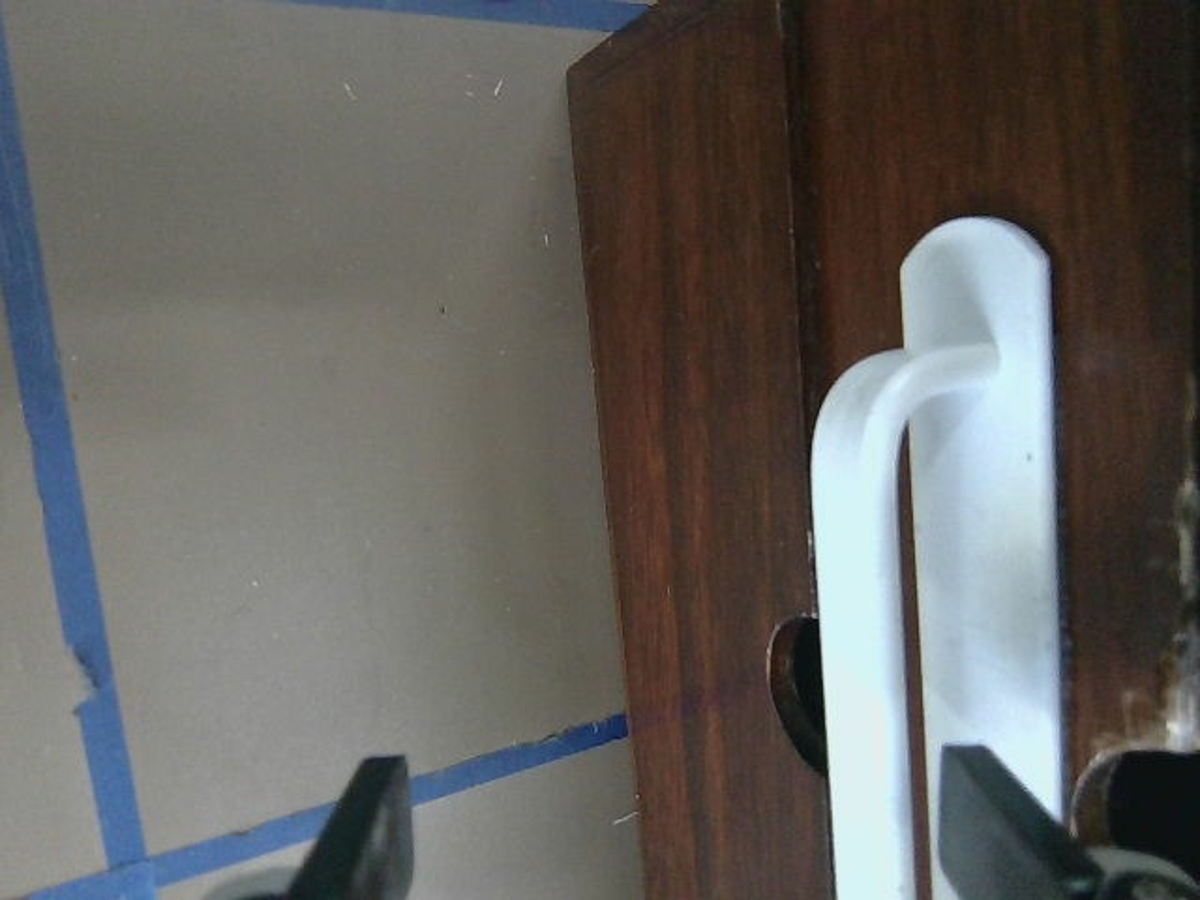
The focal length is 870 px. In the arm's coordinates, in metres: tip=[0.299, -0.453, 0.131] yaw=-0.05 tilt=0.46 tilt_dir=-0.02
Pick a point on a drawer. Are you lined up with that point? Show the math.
Drawer: at (692, 375)
Spot straight below the gripper: (457, 604)
Offset right in the image ≈ 0.047 m
Offset up in the image ≈ 0.072 m
Image right, in the arm's axes = (cos(yaw), sin(yaw)) = (cos(-0.05), sin(-0.05)) = (0.999, -0.050)
Image up, in the arm's axes = (-sin(yaw), cos(yaw)) = (0.050, 0.999)
Move = offset right * image right + offset up * image up = 0.047 * (0.999, -0.050) + 0.072 * (0.050, 0.999) = (0.051, 0.070) m
Goal = tip + move = (0.299, -0.453) + (0.051, 0.070) = (0.350, -0.383) m
Distance to move = sqrt(0.051^2 + 0.070^2) = 0.087 m
Lined up (within 0.02 m)? 0.087 >= 0.02, so no
